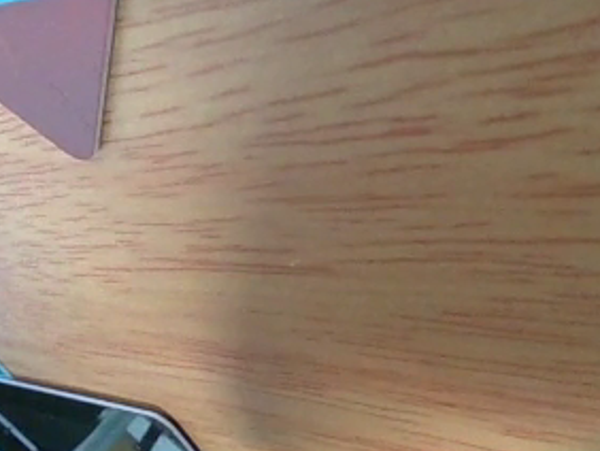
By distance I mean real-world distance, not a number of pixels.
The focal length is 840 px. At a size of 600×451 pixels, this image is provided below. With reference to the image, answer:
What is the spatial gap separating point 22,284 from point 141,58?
55 mm

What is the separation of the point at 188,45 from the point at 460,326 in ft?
0.094

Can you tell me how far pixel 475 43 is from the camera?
47 millimetres

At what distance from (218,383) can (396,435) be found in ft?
0.081

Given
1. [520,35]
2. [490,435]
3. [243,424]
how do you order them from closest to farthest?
[520,35] → [490,435] → [243,424]

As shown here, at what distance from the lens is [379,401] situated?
0.078 meters

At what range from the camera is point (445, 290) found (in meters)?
0.062

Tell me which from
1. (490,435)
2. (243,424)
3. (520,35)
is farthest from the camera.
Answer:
(243,424)

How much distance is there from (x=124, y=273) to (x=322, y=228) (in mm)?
33

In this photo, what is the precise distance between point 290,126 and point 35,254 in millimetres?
52

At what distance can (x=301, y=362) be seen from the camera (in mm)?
82

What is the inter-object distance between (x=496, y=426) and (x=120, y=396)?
0.065m

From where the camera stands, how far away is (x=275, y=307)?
7.8 cm

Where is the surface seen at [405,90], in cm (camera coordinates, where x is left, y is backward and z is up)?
(-0.6, -5.2, 0.8)

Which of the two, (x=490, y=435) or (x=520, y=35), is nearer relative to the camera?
(x=520, y=35)

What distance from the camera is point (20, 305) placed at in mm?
116

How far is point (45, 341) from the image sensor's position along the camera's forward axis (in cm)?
11.9

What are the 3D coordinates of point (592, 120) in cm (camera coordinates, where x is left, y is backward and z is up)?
(-1.6, -4.6, 0.6)

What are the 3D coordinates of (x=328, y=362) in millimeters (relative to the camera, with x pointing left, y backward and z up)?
(-3, -79, -13)

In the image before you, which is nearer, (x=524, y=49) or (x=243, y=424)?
(x=524, y=49)

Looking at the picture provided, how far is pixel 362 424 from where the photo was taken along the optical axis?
0.083 meters

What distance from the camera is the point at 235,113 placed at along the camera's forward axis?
6.3 cm

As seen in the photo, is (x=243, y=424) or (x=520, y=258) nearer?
(x=520, y=258)
